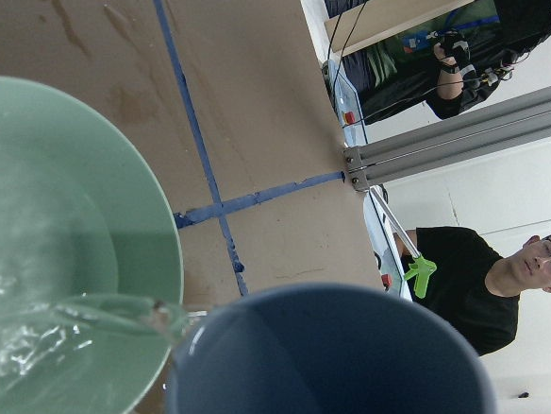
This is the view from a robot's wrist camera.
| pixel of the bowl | <98, 193> |
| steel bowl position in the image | Not in view |
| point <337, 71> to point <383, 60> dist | 480 mm |
